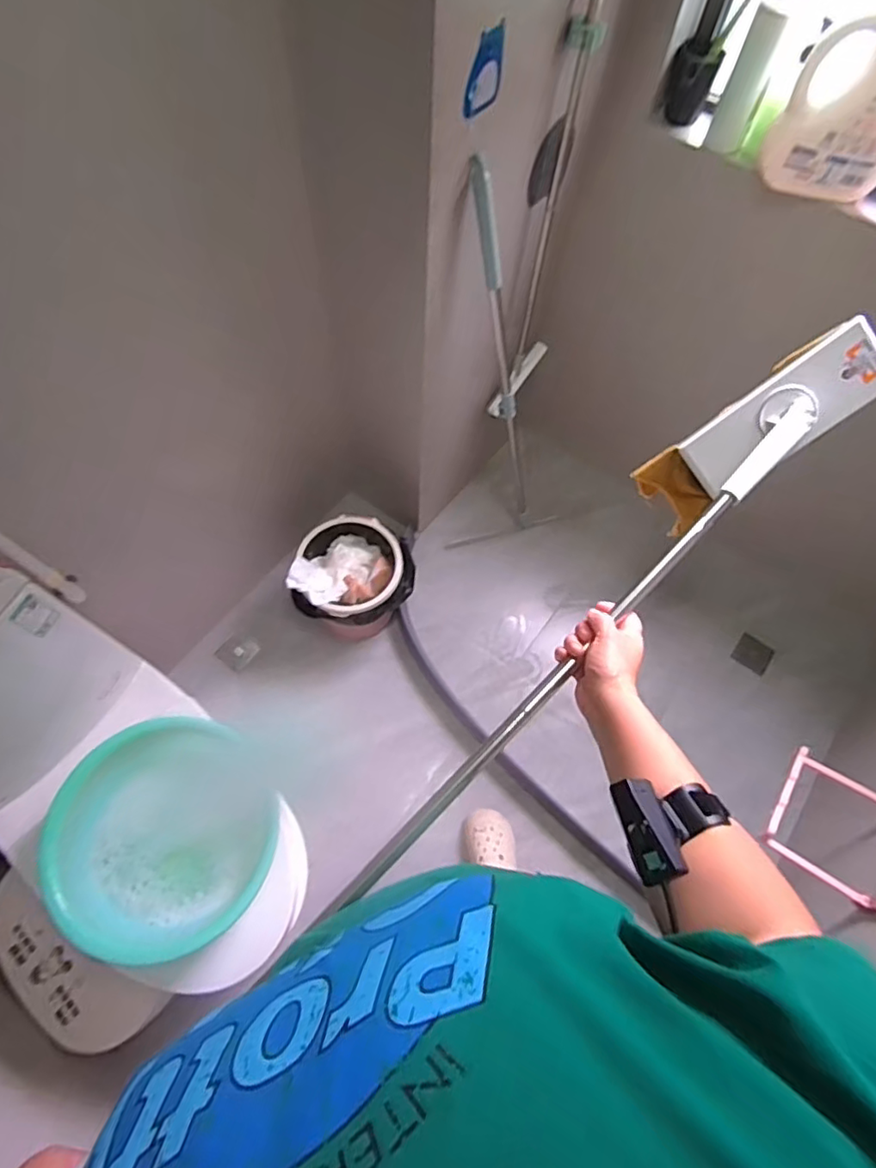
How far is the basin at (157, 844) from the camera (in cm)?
95.9
